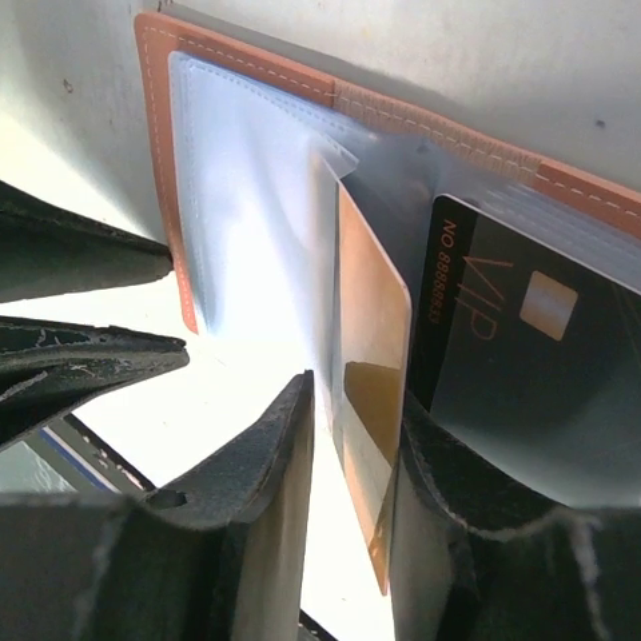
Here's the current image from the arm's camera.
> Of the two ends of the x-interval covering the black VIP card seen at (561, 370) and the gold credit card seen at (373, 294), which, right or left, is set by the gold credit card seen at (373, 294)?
left
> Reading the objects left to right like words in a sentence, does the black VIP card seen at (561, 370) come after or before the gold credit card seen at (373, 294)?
after
